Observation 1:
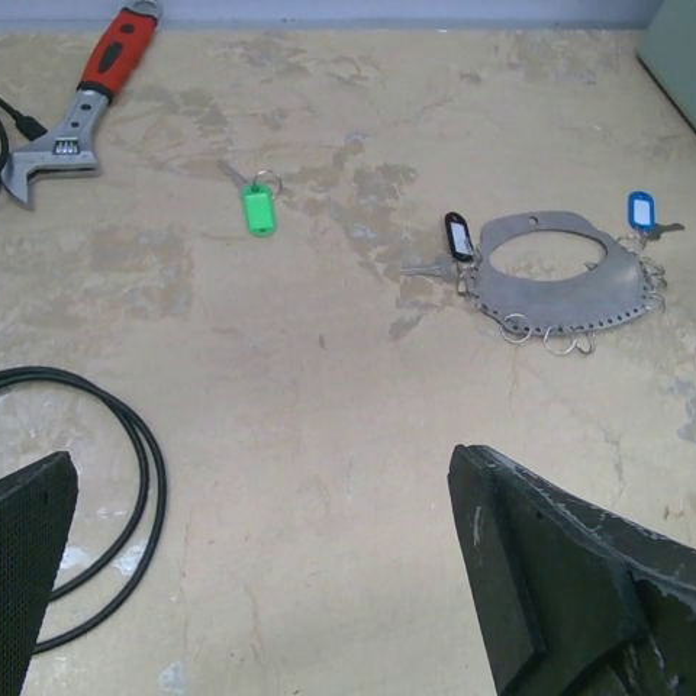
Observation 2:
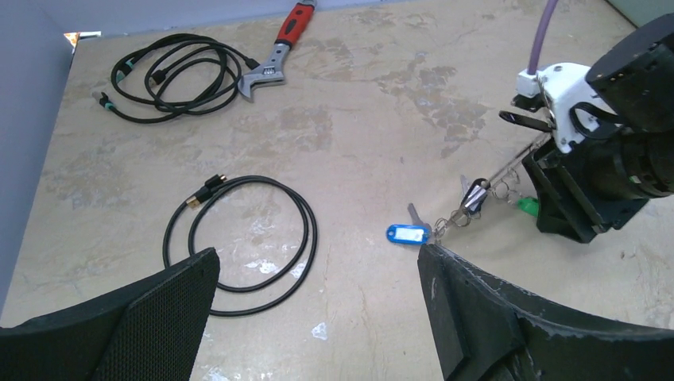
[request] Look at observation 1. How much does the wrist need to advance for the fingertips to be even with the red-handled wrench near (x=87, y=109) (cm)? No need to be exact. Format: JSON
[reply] {"value_cm": 40}
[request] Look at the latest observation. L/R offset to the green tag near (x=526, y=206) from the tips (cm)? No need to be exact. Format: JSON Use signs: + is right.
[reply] {"right_cm": 23}
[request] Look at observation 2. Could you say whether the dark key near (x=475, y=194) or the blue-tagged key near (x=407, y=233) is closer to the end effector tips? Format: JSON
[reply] {"value": "blue-tagged key"}
